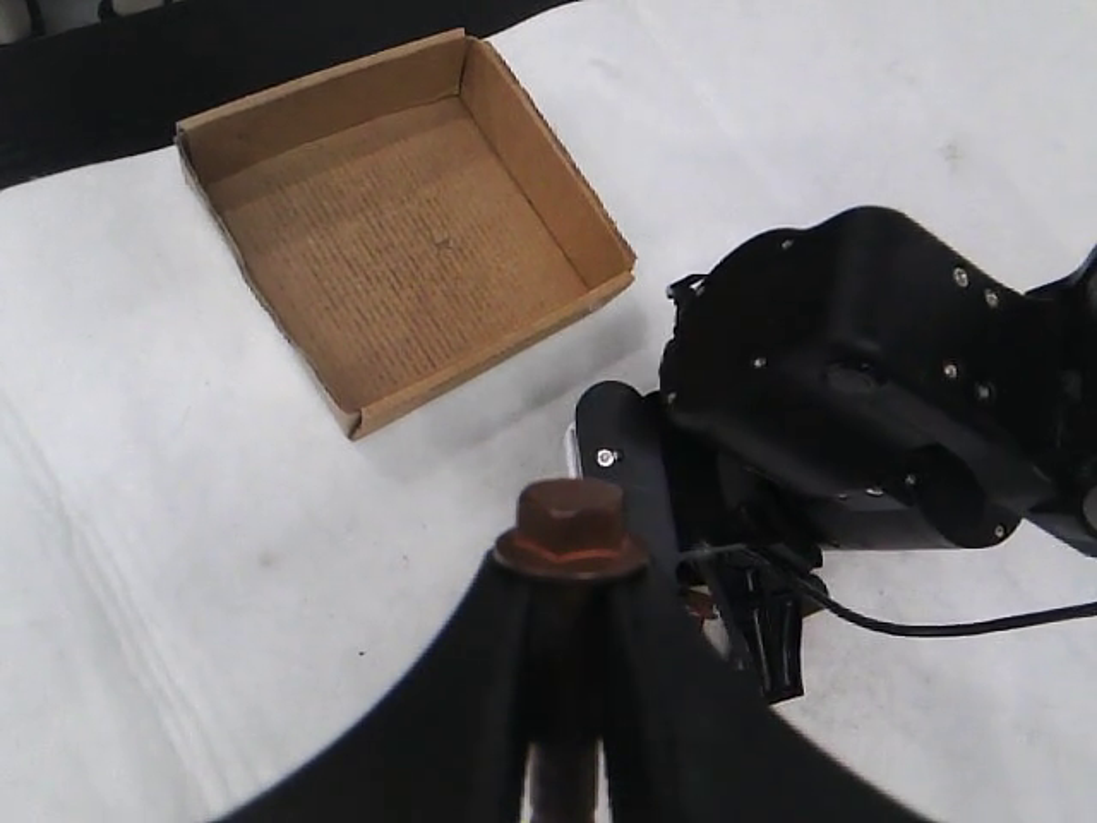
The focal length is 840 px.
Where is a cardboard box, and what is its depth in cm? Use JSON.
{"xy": [405, 222], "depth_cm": 42.4}
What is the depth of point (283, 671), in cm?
33.9
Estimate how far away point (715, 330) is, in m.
0.237
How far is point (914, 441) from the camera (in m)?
0.215
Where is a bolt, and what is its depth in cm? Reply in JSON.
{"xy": [569, 520], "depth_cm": 10.4}
